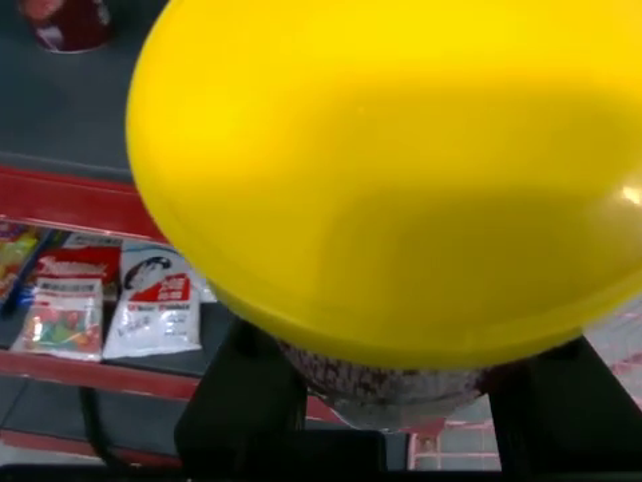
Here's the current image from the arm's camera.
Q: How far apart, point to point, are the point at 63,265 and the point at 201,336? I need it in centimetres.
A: 23.8 centimetres
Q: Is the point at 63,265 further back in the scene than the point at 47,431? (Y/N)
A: N
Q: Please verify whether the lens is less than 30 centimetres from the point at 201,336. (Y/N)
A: N
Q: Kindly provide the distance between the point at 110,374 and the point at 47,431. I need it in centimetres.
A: 47.1 centimetres
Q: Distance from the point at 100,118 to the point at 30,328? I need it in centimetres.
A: 47.7 centimetres
